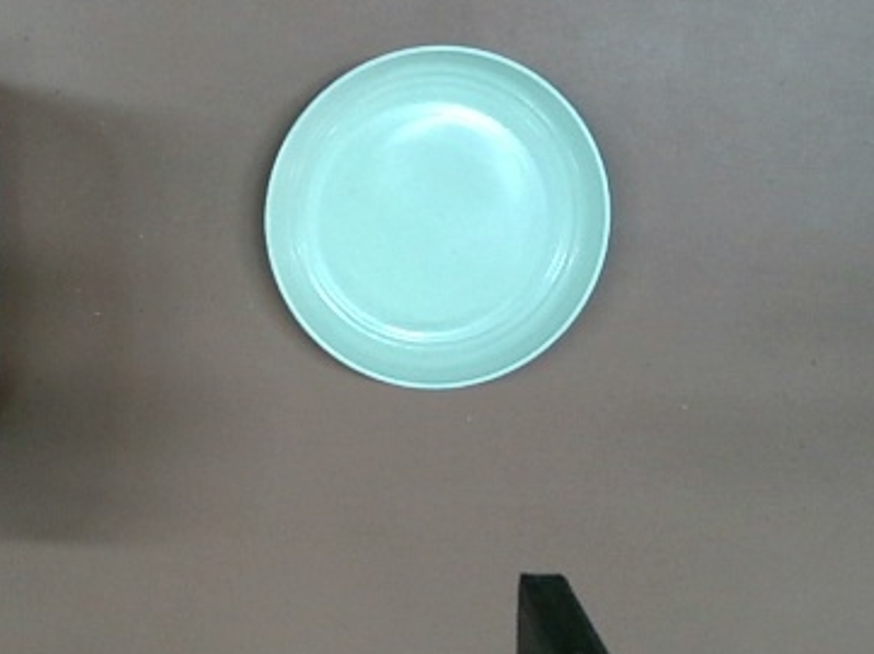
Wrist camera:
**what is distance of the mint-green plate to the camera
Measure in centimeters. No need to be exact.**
Somewhere near 55 cm.

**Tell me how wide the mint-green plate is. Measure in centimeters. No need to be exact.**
Around 20 cm, I'd say.

